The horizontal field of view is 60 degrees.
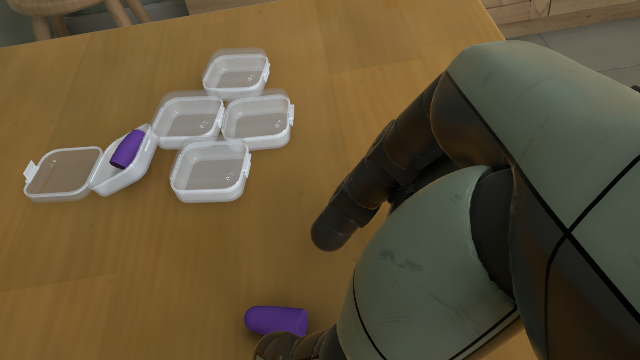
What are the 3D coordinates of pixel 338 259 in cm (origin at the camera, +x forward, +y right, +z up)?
(24.0, 0.8, -3.4)

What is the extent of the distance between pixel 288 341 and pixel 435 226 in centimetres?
6.9

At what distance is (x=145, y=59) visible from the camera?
379mm

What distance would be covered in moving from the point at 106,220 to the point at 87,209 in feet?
0.050

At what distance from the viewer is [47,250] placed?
265mm

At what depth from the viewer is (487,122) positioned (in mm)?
101

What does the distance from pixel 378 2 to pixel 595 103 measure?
329 millimetres

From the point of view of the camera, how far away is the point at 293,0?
411 mm

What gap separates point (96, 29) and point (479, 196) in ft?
6.862

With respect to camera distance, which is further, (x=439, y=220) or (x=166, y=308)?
(x=166, y=308)

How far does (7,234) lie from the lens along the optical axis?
0.907ft

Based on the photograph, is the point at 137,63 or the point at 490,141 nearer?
the point at 490,141

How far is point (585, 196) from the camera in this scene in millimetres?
69

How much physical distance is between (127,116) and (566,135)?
298mm

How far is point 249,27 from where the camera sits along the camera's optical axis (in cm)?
39.1

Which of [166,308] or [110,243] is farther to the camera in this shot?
[110,243]

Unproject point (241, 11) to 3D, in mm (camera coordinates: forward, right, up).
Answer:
(409, -58, 124)

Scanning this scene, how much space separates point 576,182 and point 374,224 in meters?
0.180

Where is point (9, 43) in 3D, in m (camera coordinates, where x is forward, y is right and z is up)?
(1.555, -0.866, 0.380)

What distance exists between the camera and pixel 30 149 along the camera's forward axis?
1.062 feet

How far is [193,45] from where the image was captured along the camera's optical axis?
0.384 meters

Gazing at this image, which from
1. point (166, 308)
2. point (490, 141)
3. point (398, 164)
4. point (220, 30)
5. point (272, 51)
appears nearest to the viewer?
point (490, 141)

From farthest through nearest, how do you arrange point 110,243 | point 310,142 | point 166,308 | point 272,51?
point 272,51 → point 310,142 → point 110,243 → point 166,308
